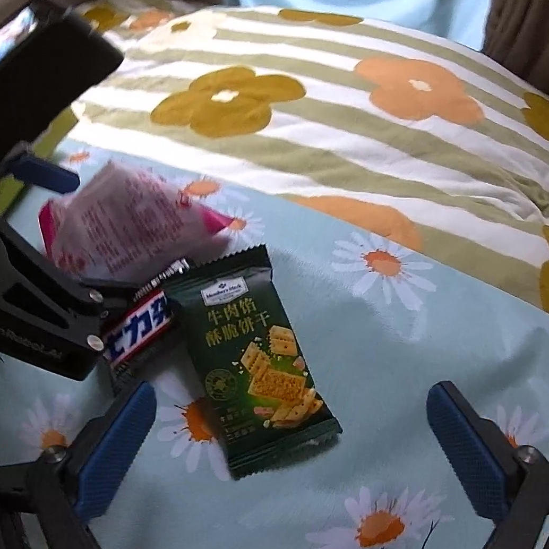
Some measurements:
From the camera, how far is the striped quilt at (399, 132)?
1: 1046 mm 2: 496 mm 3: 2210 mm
2

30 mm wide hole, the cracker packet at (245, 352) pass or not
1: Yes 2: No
2

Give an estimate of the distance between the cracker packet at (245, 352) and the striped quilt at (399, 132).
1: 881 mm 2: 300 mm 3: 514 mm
3

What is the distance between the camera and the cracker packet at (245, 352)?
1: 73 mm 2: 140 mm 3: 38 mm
2

